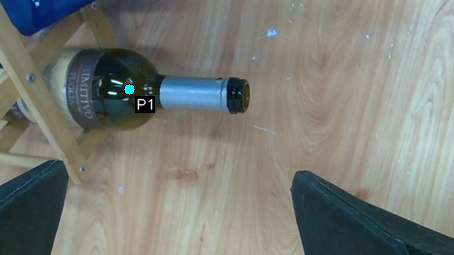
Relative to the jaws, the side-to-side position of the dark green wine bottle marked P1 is 4.4 cm to the left.
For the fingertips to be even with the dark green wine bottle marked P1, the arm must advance 14.9 cm.
